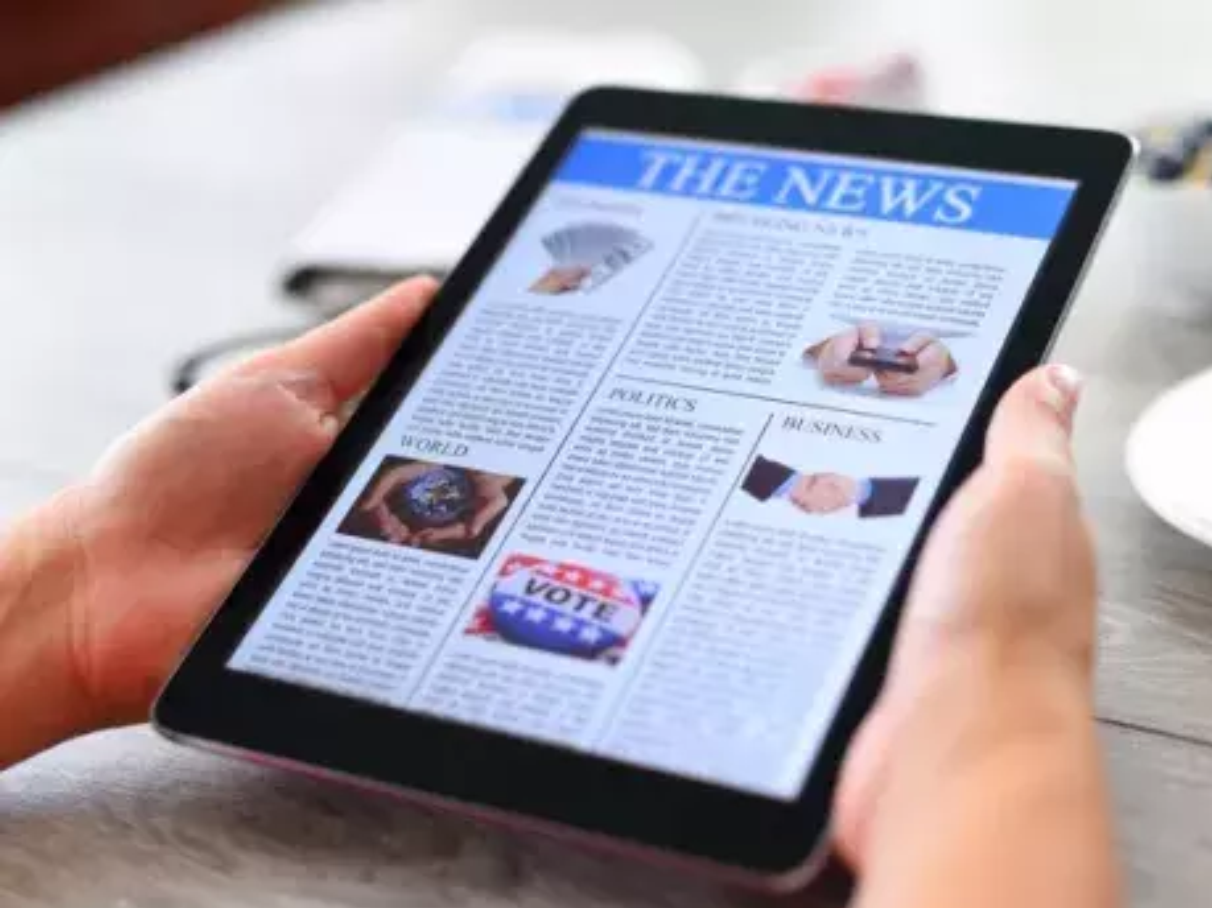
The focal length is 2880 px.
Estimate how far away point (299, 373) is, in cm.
82.4
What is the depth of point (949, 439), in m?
0.724
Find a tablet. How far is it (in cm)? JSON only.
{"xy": [661, 471], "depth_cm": 74.5}
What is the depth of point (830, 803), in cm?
65.7
